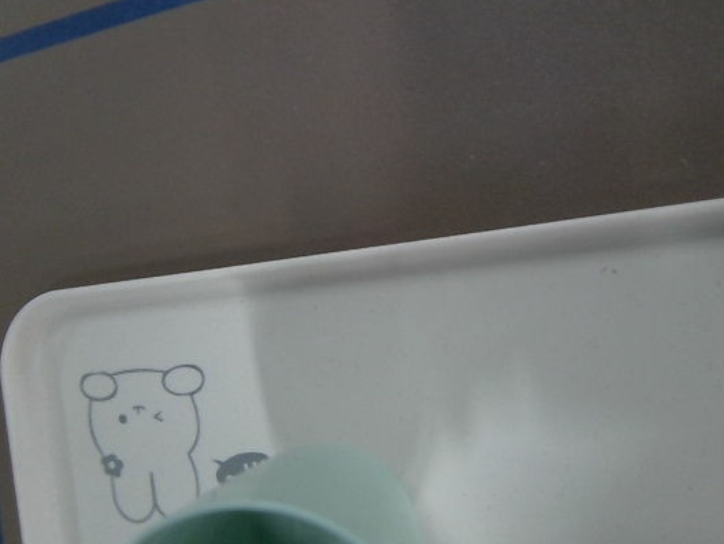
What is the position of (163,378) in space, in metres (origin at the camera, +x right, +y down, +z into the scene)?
(-0.080, 0.043, 0.257)

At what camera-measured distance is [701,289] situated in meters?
0.194

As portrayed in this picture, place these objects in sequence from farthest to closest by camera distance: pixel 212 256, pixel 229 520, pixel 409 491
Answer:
1. pixel 212 256
2. pixel 409 491
3. pixel 229 520

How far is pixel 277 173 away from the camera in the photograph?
0.240 meters

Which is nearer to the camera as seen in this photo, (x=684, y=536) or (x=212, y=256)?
(x=684, y=536)

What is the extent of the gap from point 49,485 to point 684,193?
0.899ft

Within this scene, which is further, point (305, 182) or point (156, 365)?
point (156, 365)

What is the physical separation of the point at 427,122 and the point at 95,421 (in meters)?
0.184

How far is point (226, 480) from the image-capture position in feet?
0.823

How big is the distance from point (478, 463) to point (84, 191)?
0.194 meters

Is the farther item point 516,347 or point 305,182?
point 305,182

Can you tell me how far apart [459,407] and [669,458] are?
6.9 centimetres

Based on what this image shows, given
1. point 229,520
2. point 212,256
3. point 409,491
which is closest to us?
point 229,520

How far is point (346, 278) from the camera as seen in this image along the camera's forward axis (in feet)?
0.752

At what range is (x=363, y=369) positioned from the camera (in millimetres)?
230

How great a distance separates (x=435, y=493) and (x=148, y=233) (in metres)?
0.152

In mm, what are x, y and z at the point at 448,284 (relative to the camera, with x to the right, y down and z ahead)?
(30, 4, 218)

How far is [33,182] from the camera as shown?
10.89 inches

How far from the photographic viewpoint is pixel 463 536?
223 millimetres

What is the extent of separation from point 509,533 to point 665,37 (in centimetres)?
17.1

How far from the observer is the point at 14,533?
0.954 feet

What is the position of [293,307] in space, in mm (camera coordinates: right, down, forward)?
(-26, 13, 237)

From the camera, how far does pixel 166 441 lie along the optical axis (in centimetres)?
25.8
